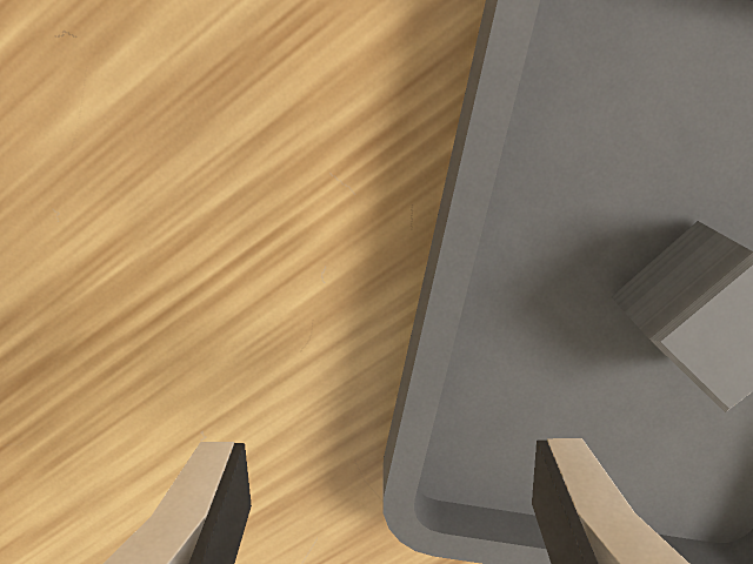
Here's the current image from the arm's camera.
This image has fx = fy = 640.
[request] Along the gripper's forward direction, how far do the fingertips have left to the cube in centimetres? Round it.
[reply] Around 2 cm forward.
[request] What would it take, sideways and vertically, for the arm to point at the cube in centimetres? Round it.
[reply] Go 6 cm to the right and 2 cm up.
[request] Is the tray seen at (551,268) on the gripper's right or left side?
[reply] It's right for the tray.
